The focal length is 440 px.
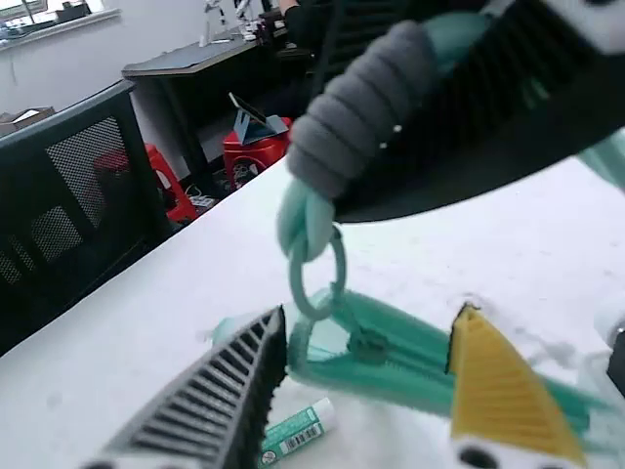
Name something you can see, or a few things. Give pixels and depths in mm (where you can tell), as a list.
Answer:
- ring [318,285]
- small white-and-green tube [293,436]: 299 mm

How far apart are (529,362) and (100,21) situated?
7.259 feet

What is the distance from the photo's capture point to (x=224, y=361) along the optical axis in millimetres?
104

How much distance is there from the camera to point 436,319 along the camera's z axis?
363 millimetres

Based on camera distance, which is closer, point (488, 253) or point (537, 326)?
point (537, 326)

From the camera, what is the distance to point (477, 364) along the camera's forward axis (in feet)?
0.334

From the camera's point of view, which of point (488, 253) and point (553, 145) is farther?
point (488, 253)

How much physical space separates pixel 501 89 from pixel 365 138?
2.7 cm

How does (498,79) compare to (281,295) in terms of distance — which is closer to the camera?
(498,79)

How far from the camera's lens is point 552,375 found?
29.9cm

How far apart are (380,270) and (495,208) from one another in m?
0.148

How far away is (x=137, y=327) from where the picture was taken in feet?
1.464

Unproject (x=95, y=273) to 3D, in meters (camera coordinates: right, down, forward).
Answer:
(-0.325, 0.055, 0.663)

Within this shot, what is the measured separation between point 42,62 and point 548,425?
2.195m

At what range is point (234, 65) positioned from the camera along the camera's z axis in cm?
205.7

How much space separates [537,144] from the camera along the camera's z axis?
8.0 centimetres

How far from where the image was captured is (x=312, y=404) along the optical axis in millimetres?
314

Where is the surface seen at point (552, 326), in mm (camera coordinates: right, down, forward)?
(180, 68, 332)
